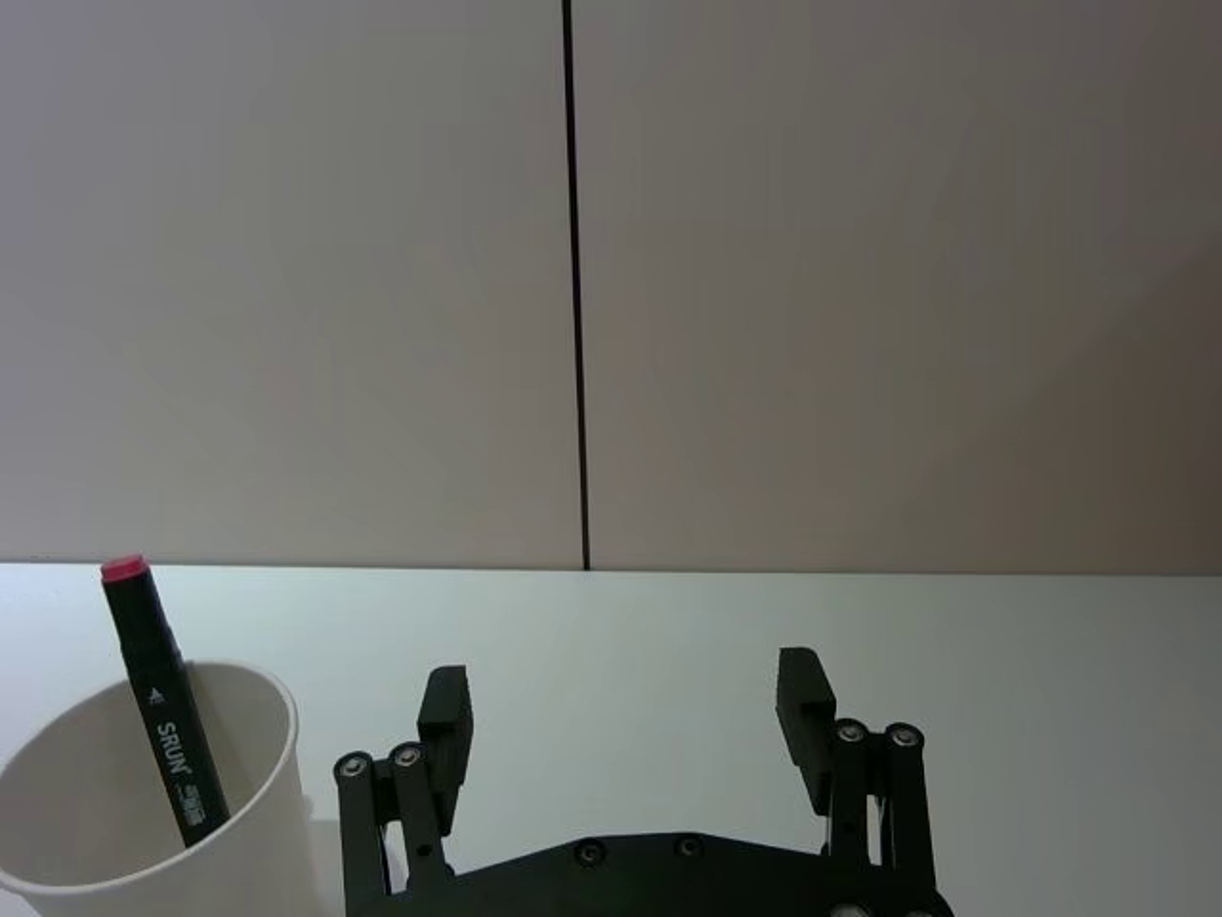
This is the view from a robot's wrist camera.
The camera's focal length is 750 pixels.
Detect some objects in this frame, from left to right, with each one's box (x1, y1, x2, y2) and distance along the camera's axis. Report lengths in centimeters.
white cup: [0, 663, 323, 917], 25.0 cm
black marker pen: [101, 556, 229, 846], 25.2 cm

